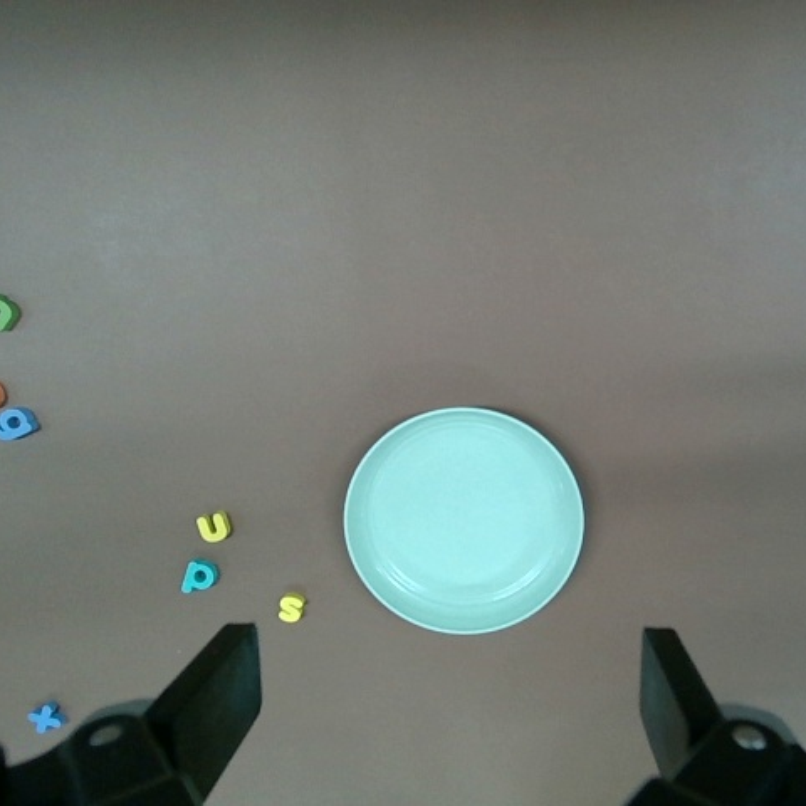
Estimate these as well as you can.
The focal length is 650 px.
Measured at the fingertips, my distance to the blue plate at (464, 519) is 40 centimetres.
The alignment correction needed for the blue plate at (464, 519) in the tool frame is 2 centimetres to the left and 8 centimetres down.
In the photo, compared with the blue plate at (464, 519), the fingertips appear lower.
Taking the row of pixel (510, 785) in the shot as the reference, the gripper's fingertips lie above it.
